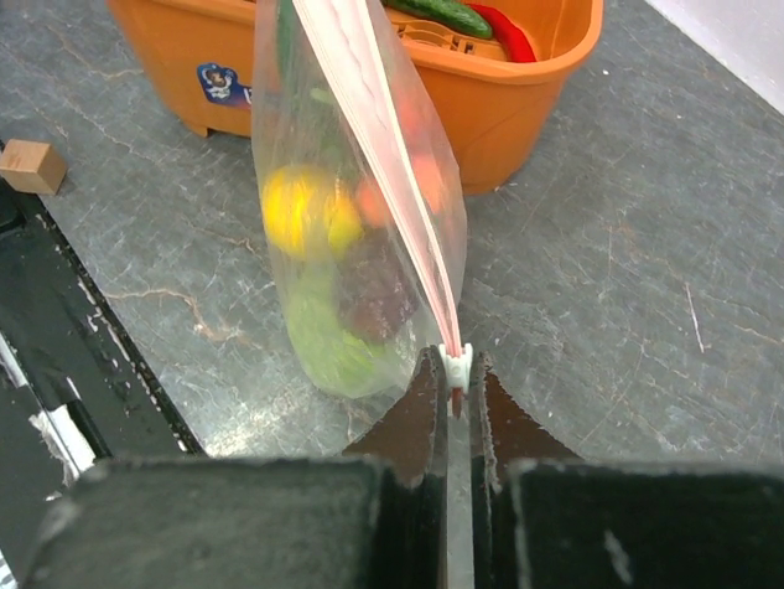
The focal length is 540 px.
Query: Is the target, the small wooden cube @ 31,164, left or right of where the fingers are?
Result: Left.
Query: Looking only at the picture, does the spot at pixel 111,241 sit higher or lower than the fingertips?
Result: Higher.
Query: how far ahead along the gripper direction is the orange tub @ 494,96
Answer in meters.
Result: Approx. 0.263m.
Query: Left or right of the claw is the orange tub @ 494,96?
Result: Right.
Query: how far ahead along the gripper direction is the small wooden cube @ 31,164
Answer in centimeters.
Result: Approx. 26.2cm.
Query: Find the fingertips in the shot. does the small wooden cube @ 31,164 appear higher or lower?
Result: Higher.
